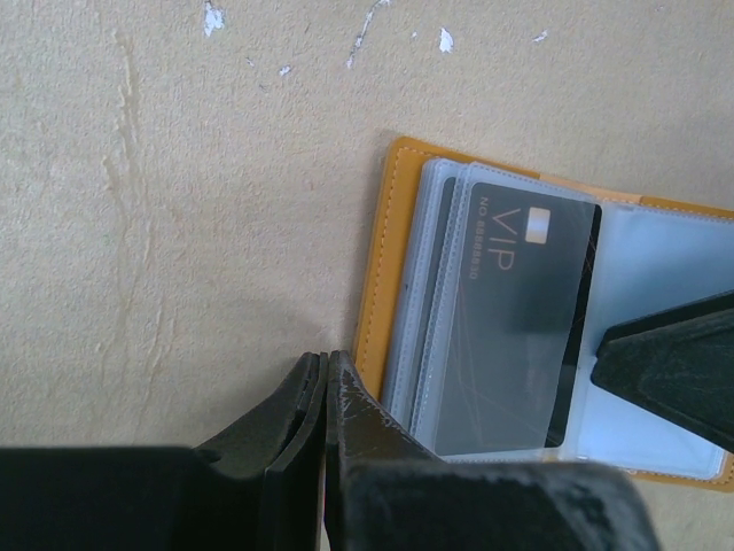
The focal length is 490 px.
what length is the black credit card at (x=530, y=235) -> Roughly 8.4 cm at its longest.
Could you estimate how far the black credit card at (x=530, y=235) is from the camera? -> 15.6 cm from the camera.
